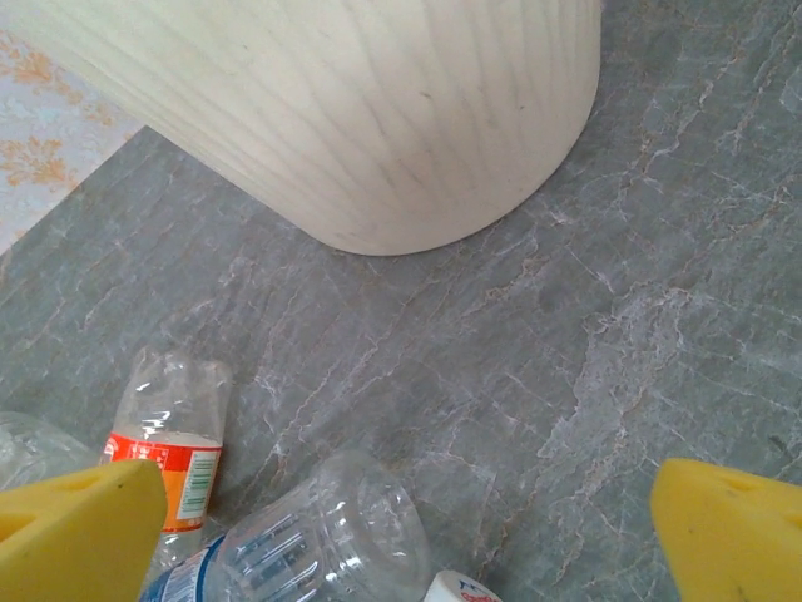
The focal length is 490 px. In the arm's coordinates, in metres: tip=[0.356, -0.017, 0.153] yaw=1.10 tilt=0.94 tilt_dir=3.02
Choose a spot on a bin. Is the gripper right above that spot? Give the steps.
Bin: pixel (376, 113)
Spot straight below the gripper: (543, 495)
Offset right in the picture ≈ -0.024 m
Offset up in the picture ≈ 0.121 m
Picture right, in the arm's axes = (cos(yaw), sin(yaw)) = (cos(1.10), sin(1.10)) = (0.454, 0.891)
Picture up, in the arm's axes = (-sin(yaw), cos(yaw)) = (-0.891, 0.454)
Move = offset right × picture right + offset up × picture up = -0.024 × (0.454, 0.891) + 0.121 × (-0.891, 0.454) = (-0.119, 0.034) m
Target = tip + move = (0.356, -0.017) + (-0.119, 0.034) = (0.237, 0.017) m
Distance to move = √((-0.119)² + 0.034²) = 0.124 m
Lined up (within 0.02 m)? 0.124 ≥ 0.02, so no
